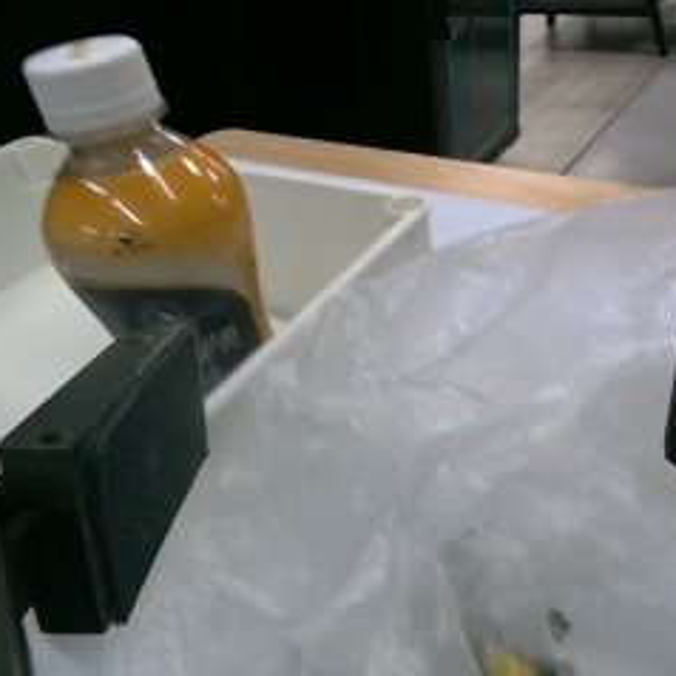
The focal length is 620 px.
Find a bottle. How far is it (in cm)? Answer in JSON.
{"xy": [149, 248], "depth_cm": 16.8}
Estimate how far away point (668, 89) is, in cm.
246.5
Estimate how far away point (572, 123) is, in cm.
233.1
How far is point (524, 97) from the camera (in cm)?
262.4
